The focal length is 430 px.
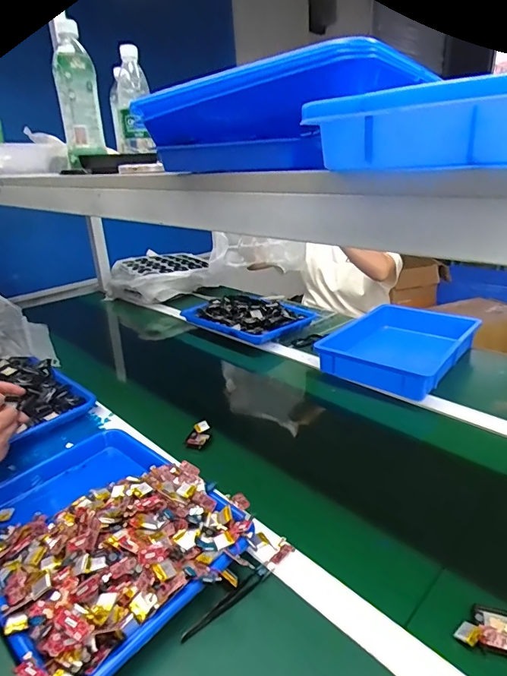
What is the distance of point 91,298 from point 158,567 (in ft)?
3.934

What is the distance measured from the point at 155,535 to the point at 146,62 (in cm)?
90.2

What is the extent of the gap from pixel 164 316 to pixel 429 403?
81.4 cm

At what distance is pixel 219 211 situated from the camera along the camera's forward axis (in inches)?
16.97

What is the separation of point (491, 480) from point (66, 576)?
81.9cm

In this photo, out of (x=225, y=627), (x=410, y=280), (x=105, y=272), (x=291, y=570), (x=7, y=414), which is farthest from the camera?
(x=410, y=280)

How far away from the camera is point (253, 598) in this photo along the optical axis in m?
0.456

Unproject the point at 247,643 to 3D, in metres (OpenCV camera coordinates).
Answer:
(-0.006, 0.308, 0.433)

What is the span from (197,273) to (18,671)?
1.106 meters

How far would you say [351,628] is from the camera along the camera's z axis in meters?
0.452

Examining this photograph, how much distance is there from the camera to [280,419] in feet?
4.644

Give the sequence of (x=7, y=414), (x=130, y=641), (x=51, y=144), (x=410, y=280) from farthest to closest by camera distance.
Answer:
(x=410, y=280)
(x=51, y=144)
(x=7, y=414)
(x=130, y=641)

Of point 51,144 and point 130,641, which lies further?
point 51,144

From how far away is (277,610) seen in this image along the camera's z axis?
455 millimetres

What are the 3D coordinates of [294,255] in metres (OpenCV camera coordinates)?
(0.117, -0.233, 1.219)

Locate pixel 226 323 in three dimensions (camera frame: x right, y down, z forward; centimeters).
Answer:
(-6.8, -3.6, 109.1)

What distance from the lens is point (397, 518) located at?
1.158 metres

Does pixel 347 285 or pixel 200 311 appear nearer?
pixel 200 311

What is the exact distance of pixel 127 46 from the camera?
78.7 centimetres

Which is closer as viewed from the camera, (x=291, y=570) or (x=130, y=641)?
(x=130, y=641)

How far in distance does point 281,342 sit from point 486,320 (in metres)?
1.640

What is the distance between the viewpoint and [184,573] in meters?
0.437

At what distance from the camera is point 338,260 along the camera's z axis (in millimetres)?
1335
